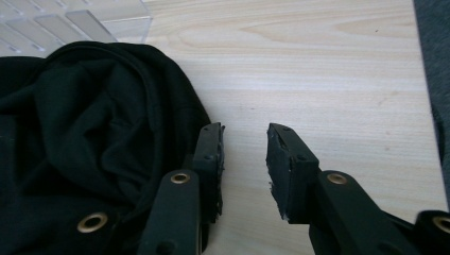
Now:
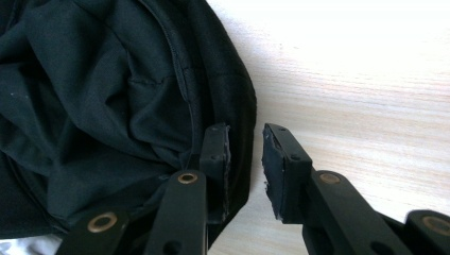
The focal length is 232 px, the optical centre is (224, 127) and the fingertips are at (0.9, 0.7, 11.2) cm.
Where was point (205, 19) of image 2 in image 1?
[176, 75]
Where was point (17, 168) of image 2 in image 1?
out of view
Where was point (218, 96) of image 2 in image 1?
[179, 124]
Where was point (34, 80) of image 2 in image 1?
[25, 128]
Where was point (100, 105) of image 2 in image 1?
[78, 139]
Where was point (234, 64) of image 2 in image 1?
[193, 101]
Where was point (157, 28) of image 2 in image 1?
[139, 81]
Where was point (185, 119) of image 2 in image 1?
[149, 156]
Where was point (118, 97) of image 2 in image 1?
[96, 134]
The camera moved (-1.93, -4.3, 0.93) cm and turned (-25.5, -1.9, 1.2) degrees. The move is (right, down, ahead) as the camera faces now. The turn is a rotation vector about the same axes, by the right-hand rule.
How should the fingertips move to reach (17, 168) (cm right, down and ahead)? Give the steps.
Same point in image 1: out of view, so can't triangulate
Depth ≈ 18.2 cm
Right of the camera ≈ -16.5 cm
Down from the camera ≈ 3.3 cm
From the fingertips = (right, down, depth) − fingertips = (-16.5, 3.3, 18.2) − (0.9, 0.7, 11.2) = (-17.4, 2.6, 7.0) cm
Between the fingers? no
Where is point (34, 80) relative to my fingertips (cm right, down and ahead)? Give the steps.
Same point in image 1: (25, 128)
Lens distortion: small
Without the rotation = (25, 128) rotated by (25.5, 1.9, -1.2) degrees = (18, 24)
Shift in y = 24 − 80 = -56 px
Pixels from centre = 24 − 127 = -103 px
Depth = (focal length × move down − pixels from centre × move ahead) / shift = (232 × (-4.3) − (-103) × 0.93) / (-56) = (-997.6 − (-95.79)) / (-56) = -901.81 / (-56) = 16.1 cm
Right of the camera ≈ -13.4 cm
Down from the camera ≈ -3.3 cm
From the fingertips = (right, down, depth) − fingertips = (-13.4, -3.3, 16.1) − (0.9, 0.7, 11.2) = (-14.3, -4.0, 4.9) cm
Between the fingers? no
